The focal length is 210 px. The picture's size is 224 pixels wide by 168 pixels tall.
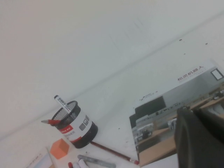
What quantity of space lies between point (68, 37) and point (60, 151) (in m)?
0.437

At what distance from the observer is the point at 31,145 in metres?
0.851

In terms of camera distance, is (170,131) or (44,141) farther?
(44,141)

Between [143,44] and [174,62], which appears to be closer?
[174,62]

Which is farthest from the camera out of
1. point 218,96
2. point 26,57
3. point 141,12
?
point 26,57

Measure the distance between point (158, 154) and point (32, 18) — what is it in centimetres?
68.8

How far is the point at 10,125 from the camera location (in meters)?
1.133

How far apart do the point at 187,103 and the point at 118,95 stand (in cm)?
28.6

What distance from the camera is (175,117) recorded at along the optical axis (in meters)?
0.436

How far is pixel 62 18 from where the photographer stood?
794 millimetres

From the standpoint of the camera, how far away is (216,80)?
448 millimetres

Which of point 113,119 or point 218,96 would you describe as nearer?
point 218,96

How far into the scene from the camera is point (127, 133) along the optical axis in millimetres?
500

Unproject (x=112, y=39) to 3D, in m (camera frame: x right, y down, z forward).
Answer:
(0.011, -0.177, 0.801)

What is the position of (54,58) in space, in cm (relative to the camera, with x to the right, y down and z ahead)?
(-22.6, -11.7, 88.2)

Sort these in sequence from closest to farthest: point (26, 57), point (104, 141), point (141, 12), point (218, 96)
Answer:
point (218, 96), point (104, 141), point (141, 12), point (26, 57)

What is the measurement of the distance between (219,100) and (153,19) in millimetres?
429

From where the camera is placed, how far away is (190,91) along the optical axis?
476mm

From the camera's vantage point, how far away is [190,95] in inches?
18.23

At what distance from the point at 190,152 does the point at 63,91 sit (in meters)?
0.924

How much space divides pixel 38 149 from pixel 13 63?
0.399 m

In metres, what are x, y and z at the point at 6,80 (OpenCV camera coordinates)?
(-0.472, -0.025, 0.977)

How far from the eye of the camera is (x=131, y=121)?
52.8 centimetres
